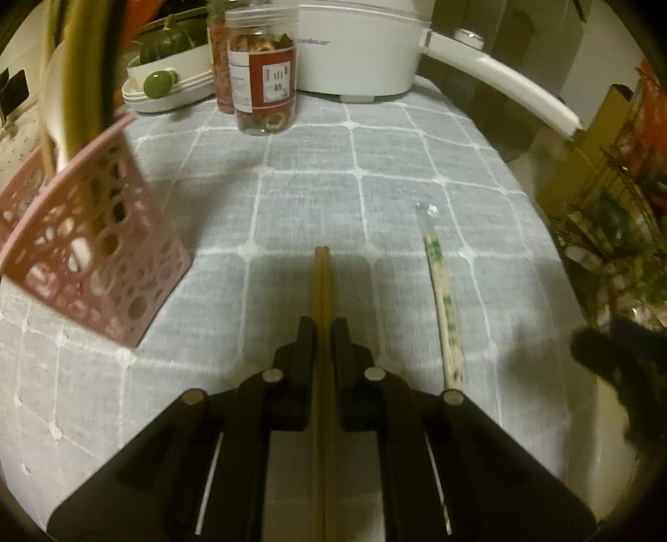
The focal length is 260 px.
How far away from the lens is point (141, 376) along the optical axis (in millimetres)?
103

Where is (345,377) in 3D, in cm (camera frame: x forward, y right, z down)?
(7.5, 0.7, 3.6)

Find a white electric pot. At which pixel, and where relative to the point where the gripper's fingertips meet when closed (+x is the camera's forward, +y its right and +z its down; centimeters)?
[354, 46], offset (4.8, 3.1, -24.0)

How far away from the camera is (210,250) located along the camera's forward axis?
145 millimetres

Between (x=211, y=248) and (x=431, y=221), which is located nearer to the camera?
(x=211, y=248)

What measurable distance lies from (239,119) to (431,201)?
178 millimetres

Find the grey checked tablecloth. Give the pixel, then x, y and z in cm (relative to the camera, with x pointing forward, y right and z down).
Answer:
[313, 188], at (17.5, -0.6, -5.2)

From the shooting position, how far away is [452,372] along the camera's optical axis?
114 mm

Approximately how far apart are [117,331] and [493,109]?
2.152 feet

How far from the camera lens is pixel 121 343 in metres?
0.099

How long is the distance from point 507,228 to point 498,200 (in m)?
0.031

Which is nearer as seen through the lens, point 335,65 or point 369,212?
point 369,212

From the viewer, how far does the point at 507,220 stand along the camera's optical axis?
0.574 ft

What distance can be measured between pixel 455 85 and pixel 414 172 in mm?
324

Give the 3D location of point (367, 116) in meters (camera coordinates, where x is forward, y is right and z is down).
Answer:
(0.230, 0.046, -0.149)

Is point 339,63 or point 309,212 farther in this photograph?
point 339,63

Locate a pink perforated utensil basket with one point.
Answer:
(84, 259)

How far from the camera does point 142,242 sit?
0.315 ft

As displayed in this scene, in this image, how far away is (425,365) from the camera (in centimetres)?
11.9

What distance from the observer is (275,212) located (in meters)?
0.162
